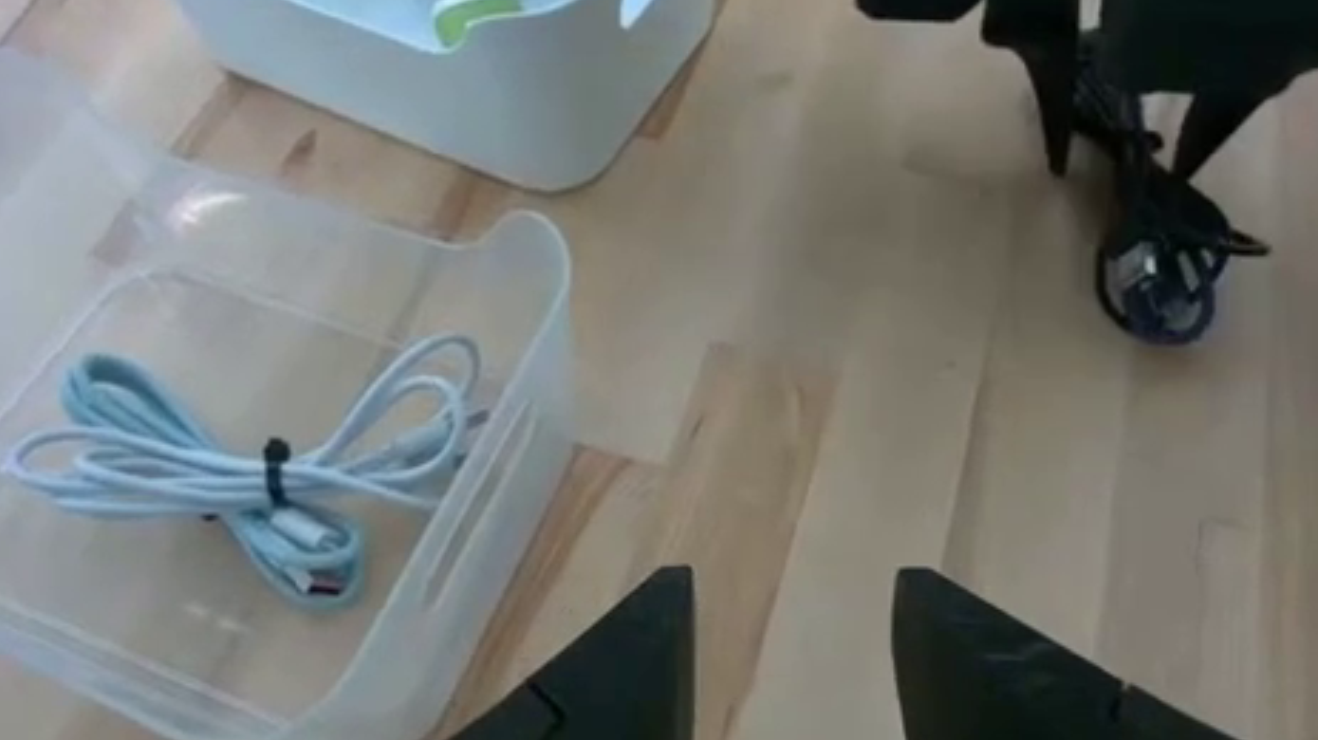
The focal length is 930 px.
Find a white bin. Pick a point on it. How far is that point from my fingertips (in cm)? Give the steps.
Where the fingertips would meet: at (799, 609), depth ~ 11.0 cm
White bin: at (525, 101), depth ~ 29.5 cm
Forward = object depth - fingertip depth = 29.5 - 11.0 = 18.5 cm
Right of the fingertips ~ -7.1 cm
Down from the fingertips ~ -13.1 cm
Total distance = sqrt(forward**2 + right**2 + down**2) = sqrt(18.5**2 + (-7.1)**2 + (-13.1)**2) = 23.8 cm
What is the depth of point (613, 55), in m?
0.303
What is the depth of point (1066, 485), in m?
0.288
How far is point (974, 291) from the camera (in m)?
0.320
